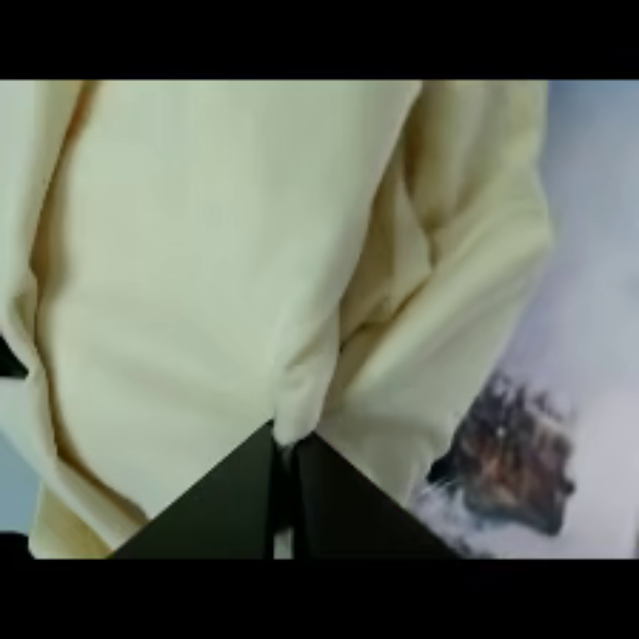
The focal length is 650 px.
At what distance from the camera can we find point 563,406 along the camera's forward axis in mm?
226

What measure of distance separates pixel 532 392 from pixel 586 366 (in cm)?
2.4

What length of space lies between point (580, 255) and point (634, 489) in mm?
77

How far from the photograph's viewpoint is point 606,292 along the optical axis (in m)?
0.207

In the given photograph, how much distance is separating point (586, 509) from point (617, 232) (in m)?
0.092

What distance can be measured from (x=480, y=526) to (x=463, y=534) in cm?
1.0

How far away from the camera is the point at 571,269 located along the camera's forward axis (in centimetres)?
21.6

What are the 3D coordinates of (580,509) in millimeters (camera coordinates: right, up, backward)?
(104, -53, -224)

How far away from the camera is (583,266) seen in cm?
21.3

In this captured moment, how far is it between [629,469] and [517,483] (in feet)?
0.146

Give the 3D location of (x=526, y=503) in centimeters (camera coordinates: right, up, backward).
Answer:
(9.2, -5.5, -24.3)

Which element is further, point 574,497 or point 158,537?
point 574,497

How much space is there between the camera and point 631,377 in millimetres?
204

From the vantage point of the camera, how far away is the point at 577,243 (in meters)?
0.213

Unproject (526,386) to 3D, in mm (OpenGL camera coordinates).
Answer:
(91, -12, -238)

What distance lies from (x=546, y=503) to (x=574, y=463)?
0.020 meters

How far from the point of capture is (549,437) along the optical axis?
0.232m

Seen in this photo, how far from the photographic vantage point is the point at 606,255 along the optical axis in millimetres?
206

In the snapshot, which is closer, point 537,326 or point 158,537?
point 158,537

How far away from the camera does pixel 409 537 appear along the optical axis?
0.128 m

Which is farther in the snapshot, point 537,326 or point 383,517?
point 537,326
